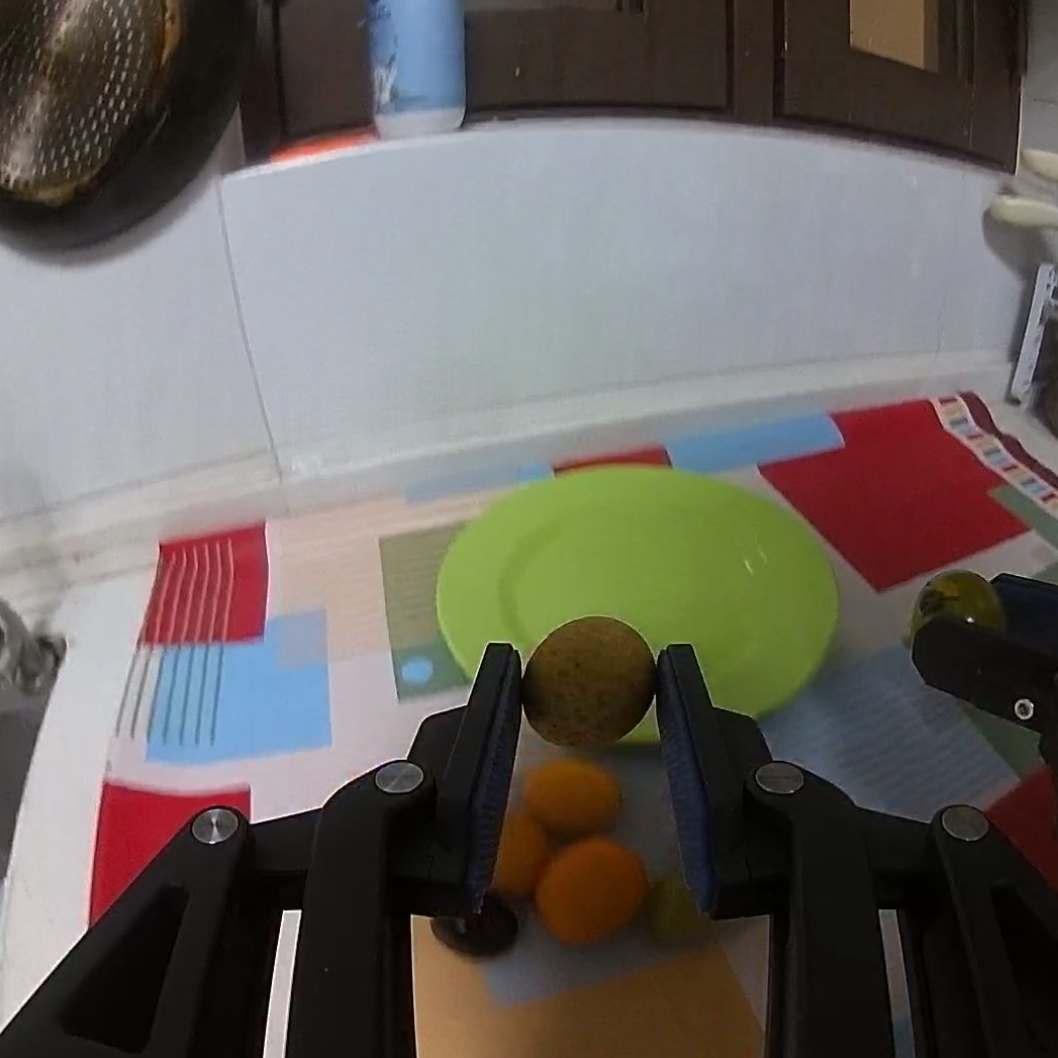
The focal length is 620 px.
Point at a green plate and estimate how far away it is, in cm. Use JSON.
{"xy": [704, 564], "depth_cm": 36.2}
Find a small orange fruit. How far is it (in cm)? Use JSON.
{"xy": [592, 887], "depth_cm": 18.1}
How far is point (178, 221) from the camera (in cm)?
28.1
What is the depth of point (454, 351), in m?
0.390
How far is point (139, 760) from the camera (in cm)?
23.1
